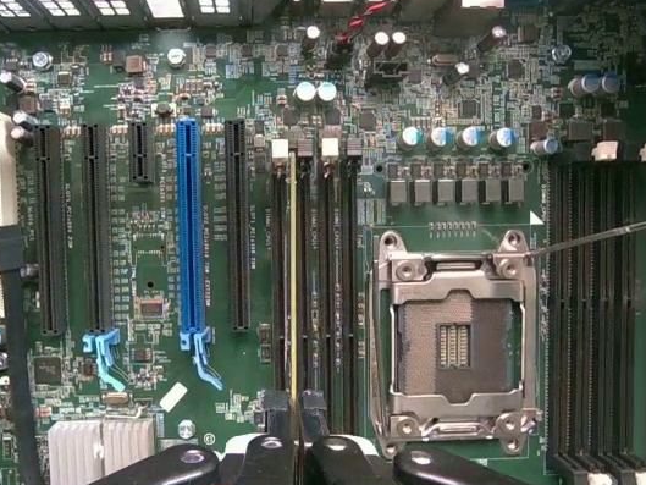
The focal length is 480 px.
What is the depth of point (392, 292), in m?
0.210
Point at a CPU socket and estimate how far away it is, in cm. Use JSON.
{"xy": [456, 347], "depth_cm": 21.6}
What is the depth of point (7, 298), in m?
0.196
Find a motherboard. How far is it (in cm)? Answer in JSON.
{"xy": [255, 210], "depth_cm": 21.3}
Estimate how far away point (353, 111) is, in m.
0.212
